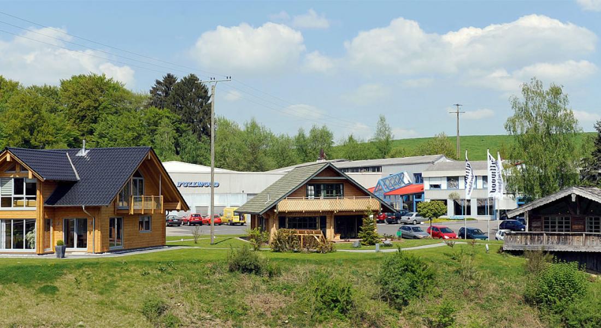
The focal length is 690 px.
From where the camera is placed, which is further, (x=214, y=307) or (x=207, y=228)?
(x=207, y=228)

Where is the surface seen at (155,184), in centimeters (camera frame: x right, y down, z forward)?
(-985, 140, 4675)

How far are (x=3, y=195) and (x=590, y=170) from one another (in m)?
43.8

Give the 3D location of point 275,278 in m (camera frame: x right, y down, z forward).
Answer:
(-1.36, 6.28, 37.59)

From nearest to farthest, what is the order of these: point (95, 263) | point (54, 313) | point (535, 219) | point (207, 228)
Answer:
point (54, 313) → point (95, 263) → point (535, 219) → point (207, 228)

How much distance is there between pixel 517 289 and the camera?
37.9 metres

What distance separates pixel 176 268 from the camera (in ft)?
123

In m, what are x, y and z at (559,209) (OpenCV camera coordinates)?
(17.12, 3.01, 45.28)

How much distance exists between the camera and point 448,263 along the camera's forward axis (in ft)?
132

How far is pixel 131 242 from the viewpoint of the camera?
44.8 meters

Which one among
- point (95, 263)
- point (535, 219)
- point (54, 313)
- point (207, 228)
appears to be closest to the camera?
point (54, 313)

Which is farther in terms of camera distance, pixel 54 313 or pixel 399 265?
pixel 399 265

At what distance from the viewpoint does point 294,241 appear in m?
44.3

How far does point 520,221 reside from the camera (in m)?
63.5

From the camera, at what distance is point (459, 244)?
156ft

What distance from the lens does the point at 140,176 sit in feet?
149

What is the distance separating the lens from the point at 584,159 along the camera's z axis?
56.5 metres

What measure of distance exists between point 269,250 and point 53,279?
1489cm

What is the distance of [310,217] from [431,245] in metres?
9.17

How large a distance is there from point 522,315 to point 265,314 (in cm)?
1342

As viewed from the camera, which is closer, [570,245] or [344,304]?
[344,304]

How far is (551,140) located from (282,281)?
31490mm

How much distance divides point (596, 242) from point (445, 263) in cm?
917
